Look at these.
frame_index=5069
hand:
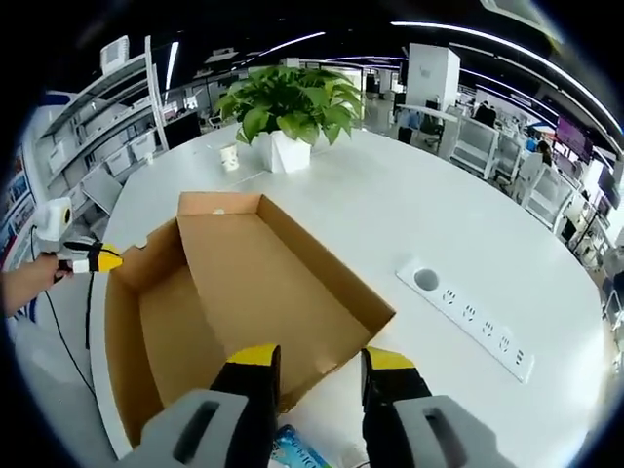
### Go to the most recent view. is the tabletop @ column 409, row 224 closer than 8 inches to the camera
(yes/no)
no

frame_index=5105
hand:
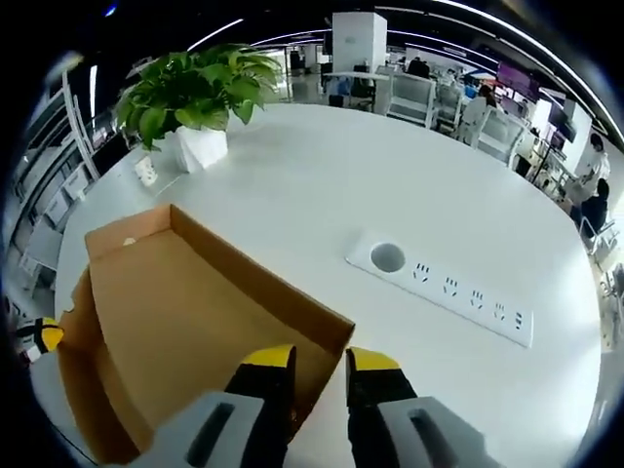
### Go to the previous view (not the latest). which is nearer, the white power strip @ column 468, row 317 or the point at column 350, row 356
Of the white power strip @ column 468, row 317 and the point at column 350, row 356, nearest the camera position is the point at column 350, row 356.

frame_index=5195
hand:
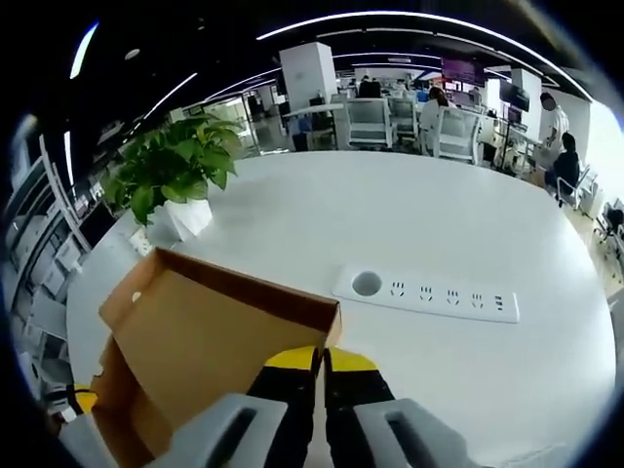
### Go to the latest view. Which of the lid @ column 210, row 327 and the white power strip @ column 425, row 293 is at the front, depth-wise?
Comparing how far the lid @ column 210, row 327 and the white power strip @ column 425, row 293 are from the camera, the nearer is the lid.

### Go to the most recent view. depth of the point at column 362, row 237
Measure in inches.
The depth of the point at column 362, row 237 is 14.2 inches.

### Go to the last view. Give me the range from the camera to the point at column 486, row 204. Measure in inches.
The depth at the point at column 486, row 204 is 15.0 inches.

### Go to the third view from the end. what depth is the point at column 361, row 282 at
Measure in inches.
The photo places the point at column 361, row 282 at a depth of 9.1 inches.

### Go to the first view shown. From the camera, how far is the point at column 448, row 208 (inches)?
The camera is separated from the point at column 448, row 208 by 16.3 inches.

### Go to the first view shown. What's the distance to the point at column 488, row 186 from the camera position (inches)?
From where the picture was taken, the point at column 488, row 186 is about 20.8 inches away.

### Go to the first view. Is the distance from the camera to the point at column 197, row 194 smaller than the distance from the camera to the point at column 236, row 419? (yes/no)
no

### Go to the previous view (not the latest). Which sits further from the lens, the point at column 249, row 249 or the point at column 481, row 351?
Checking the point at column 481, row 351 against the point at column 249, row 249, the farther from the camera turns out to be the point at column 249, row 249.

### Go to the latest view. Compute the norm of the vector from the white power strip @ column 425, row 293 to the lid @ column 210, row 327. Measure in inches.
Measured point to point, the white power strip @ column 425, row 293 and the lid @ column 210, row 327 are 10.7 inches apart.

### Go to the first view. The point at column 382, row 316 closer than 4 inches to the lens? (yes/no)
no

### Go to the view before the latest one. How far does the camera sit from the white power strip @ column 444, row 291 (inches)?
The camera is separated from the white power strip @ column 444, row 291 by 8.2 inches.

